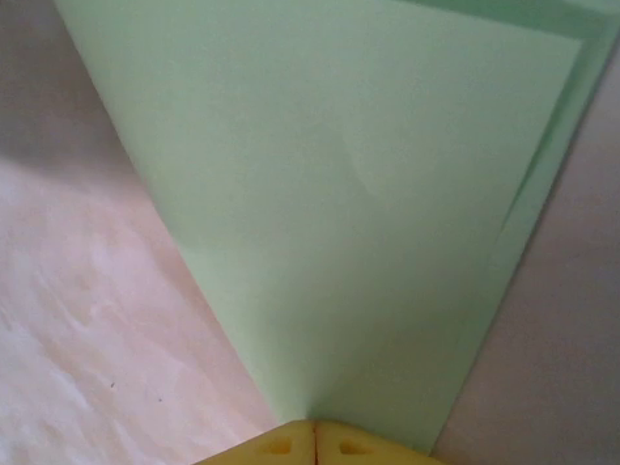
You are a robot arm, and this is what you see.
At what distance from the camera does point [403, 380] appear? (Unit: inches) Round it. About 3 in.
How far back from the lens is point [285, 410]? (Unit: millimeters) About 94 mm.
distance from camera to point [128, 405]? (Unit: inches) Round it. About 5 in.
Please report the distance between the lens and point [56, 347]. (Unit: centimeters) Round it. About 13 cm.
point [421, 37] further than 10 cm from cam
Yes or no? No.
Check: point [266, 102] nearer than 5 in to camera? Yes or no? Yes.
